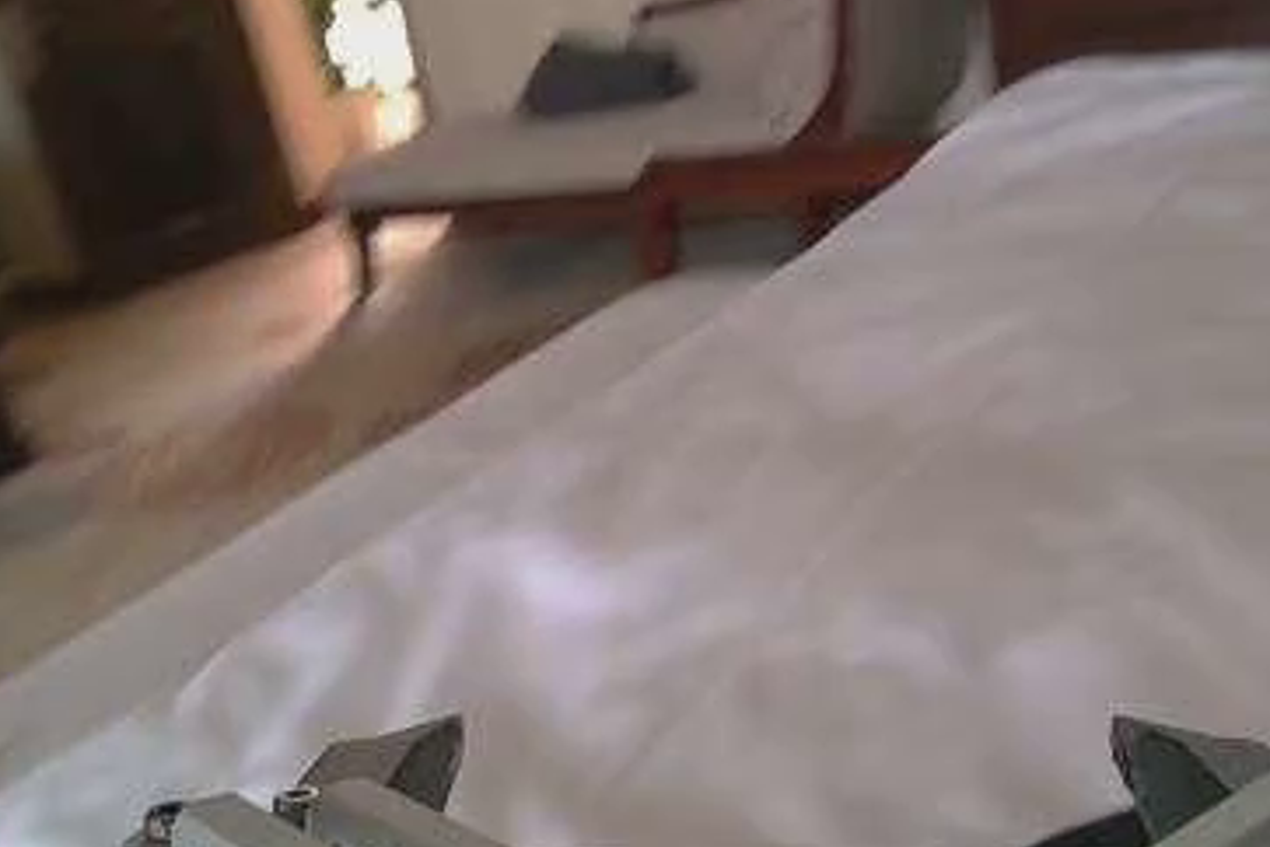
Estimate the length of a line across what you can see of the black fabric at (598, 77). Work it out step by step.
Actual size ≈ 44.8 cm
Edges: (530, 77), (690, 77)
Apparent size = 690 - 530 = 160 px
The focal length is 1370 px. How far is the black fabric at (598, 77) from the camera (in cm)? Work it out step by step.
Depth = focal length * actual size / apparent size = 1370 * 44.8 / 160 = 383.6 cm
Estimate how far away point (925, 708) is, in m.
0.494
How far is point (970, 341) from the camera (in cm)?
81.5
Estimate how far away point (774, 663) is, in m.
0.532
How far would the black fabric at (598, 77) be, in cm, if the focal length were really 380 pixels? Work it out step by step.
Depth = focal length * actual size / apparent size = 380 * 44.8 / 160 = 106.4 cm
